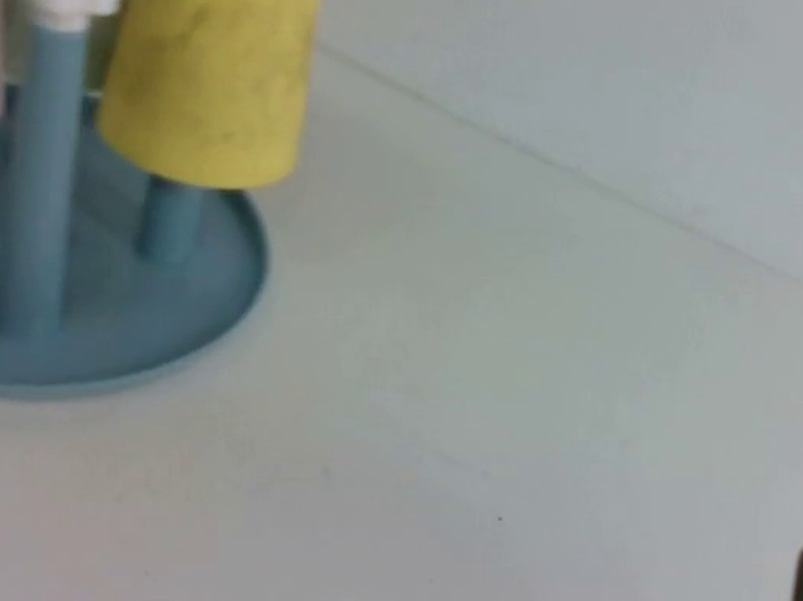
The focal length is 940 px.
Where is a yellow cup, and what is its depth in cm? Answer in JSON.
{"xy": [214, 70], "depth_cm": 34.9}
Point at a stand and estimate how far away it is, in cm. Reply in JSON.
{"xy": [183, 301], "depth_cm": 39.7}
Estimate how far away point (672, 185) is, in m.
0.624
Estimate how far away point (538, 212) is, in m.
0.558
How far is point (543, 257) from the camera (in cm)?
52.7
